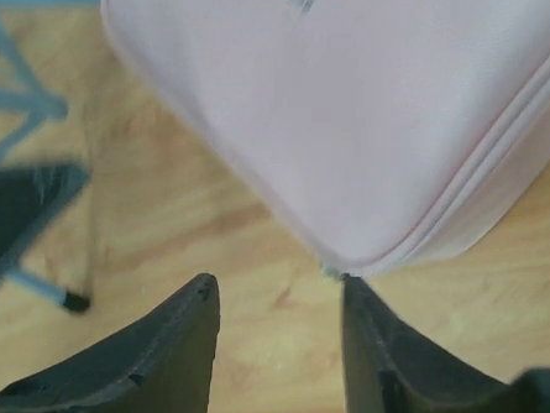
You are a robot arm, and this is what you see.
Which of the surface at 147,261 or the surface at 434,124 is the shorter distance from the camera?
The surface at 434,124
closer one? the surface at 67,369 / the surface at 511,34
The surface at 67,369
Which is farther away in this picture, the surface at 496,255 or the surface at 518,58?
The surface at 496,255
